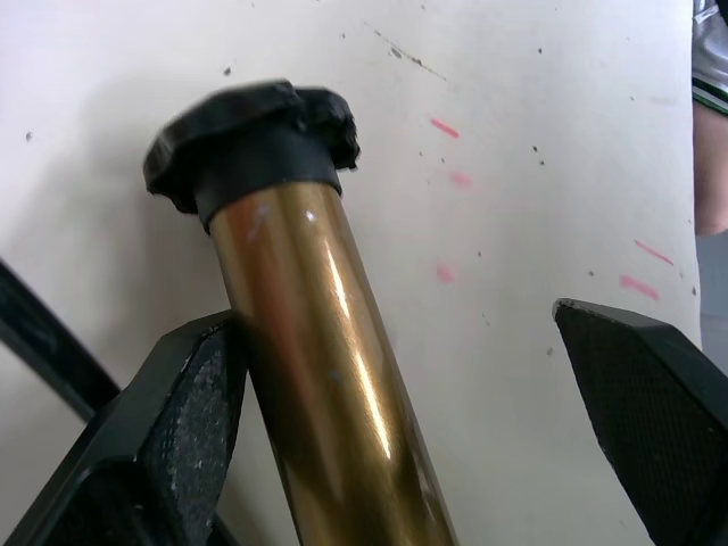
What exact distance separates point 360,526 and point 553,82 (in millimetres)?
176

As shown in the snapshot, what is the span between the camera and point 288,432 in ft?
0.26

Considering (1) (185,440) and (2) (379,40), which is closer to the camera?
(1) (185,440)

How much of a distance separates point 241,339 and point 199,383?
0.02 m

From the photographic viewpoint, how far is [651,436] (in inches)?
2.78

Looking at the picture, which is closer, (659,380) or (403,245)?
(659,380)

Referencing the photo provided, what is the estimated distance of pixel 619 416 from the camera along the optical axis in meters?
0.08

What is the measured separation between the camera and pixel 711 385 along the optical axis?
0.206 feet

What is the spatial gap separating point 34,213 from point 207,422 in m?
0.06

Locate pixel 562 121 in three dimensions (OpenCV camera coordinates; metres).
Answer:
(0.079, -0.059, 0.175)

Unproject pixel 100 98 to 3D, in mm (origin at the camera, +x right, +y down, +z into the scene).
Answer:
(-61, -41, 104)

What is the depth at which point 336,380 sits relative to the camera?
0.08 meters

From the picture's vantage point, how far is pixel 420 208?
0.13 m

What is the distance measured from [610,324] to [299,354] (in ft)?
0.18

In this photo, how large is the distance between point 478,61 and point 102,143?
129 mm

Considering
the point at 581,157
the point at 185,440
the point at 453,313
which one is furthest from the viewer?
the point at 581,157

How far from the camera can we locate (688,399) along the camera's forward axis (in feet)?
0.20

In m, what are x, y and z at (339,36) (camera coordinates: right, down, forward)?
(-0.007, -0.074, 0.141)

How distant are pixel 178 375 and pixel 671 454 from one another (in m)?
0.07

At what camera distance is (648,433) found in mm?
71

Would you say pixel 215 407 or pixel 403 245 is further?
pixel 403 245

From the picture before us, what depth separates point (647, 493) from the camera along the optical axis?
71 mm

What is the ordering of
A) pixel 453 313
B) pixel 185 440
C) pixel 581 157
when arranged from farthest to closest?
pixel 581 157 > pixel 453 313 > pixel 185 440
